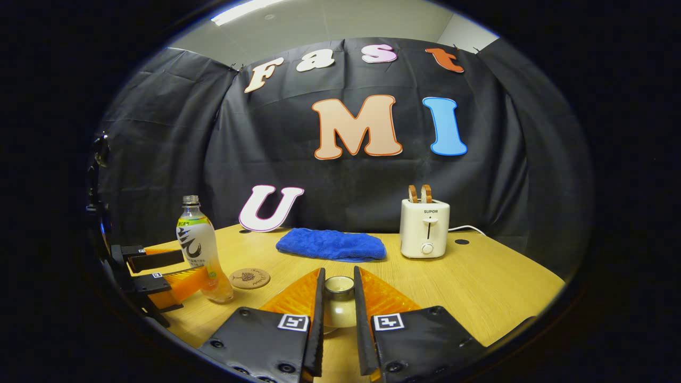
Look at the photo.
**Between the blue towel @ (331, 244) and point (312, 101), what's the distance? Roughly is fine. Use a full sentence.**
The 3D distance between the blue towel @ (331, 244) and point (312, 101) comes to 76 centimetres.

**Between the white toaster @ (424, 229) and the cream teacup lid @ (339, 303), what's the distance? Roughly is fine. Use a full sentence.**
The 3D distance between the white toaster @ (424, 229) and the cream teacup lid @ (339, 303) comes to 36 centimetres.

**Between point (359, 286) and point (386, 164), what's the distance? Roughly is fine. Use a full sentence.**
The 3D distance between point (359, 286) and point (386, 164) comes to 65 centimetres.

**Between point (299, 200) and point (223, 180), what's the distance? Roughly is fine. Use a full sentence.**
The 3D distance between point (299, 200) and point (223, 180) comes to 57 centimetres.

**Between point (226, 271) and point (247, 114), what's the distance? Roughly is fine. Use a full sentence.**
The 3D distance between point (226, 271) and point (247, 114) comes to 103 centimetres.

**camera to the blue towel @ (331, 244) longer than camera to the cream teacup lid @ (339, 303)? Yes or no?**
Yes

